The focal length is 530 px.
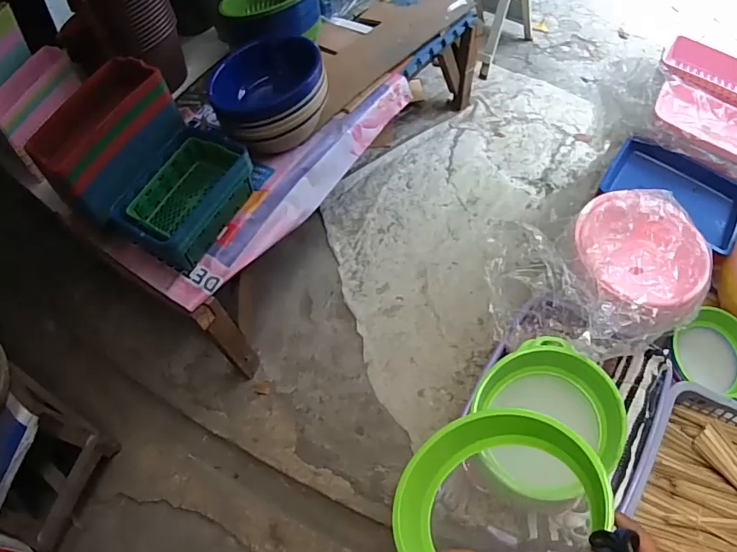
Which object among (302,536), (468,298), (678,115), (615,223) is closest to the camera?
(615,223)

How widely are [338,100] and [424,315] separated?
71.1cm

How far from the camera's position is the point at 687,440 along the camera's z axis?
0.81 meters

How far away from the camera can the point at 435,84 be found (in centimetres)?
215.1

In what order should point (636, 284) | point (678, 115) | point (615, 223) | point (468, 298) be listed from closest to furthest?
point (636, 284)
point (615, 223)
point (678, 115)
point (468, 298)

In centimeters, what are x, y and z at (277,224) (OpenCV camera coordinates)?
(-24.9, -13.8, 141.0)

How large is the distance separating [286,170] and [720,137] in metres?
1.14

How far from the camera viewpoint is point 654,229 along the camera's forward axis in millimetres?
820

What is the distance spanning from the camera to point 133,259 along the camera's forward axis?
1.32m

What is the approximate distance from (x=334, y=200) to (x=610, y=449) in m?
1.42

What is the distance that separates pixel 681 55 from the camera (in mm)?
1288

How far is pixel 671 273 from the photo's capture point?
0.77 metres

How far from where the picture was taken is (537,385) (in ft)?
2.38

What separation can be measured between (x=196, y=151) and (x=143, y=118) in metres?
0.18

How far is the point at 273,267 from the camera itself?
67.42 inches

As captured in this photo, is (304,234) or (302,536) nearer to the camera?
(302,536)

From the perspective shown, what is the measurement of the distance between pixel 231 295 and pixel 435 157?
3.167ft

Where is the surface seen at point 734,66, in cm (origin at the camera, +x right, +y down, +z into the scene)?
(106.4, -69.2, 123.9)

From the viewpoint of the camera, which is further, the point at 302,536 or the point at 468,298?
the point at 468,298

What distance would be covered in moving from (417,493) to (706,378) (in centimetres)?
82.1

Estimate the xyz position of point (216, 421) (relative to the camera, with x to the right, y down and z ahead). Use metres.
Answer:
(-0.481, 0.423, 1.526)

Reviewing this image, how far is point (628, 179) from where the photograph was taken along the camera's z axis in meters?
1.19

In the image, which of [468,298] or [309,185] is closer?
[309,185]
